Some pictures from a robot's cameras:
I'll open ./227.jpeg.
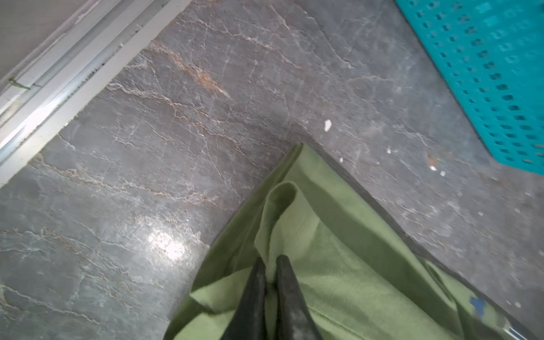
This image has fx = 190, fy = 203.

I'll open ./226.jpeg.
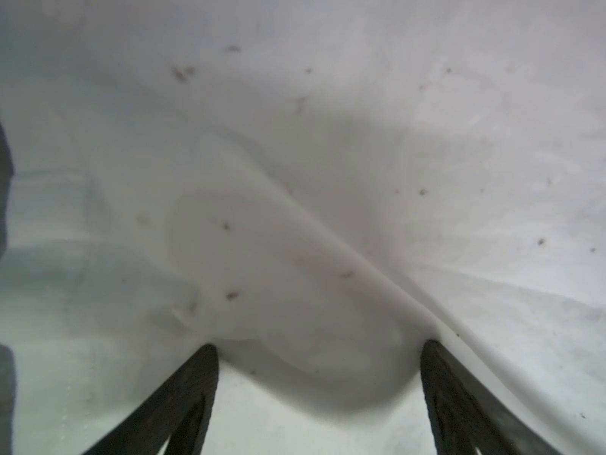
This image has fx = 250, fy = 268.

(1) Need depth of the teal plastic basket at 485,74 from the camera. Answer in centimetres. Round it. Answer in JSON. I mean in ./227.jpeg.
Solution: {"value_cm": 16}
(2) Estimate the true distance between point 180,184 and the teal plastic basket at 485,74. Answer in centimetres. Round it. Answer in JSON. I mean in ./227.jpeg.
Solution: {"value_cm": 27}
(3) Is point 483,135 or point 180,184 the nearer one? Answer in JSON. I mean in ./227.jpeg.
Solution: {"value": "point 180,184"}
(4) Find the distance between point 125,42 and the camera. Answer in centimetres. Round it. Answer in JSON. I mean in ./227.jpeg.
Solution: {"value_cm": 15}
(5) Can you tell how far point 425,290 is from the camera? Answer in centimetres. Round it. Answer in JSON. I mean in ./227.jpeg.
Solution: {"value_cm": 19}
